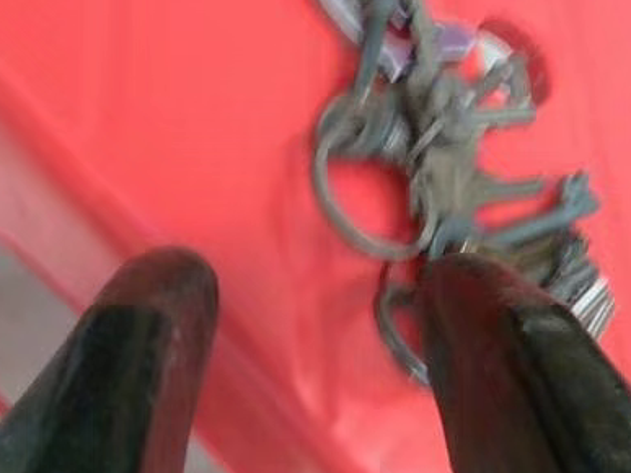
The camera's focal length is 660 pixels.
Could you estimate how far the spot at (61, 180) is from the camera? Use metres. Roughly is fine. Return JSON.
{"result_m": 0.13}
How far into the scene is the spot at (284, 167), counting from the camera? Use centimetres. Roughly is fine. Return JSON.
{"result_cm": 15}
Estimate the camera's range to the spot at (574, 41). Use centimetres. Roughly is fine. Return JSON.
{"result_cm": 22}
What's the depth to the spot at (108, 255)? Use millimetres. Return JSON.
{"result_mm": 135}
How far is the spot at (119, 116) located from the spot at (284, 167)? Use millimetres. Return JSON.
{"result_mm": 37}
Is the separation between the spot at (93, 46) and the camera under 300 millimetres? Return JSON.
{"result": true}
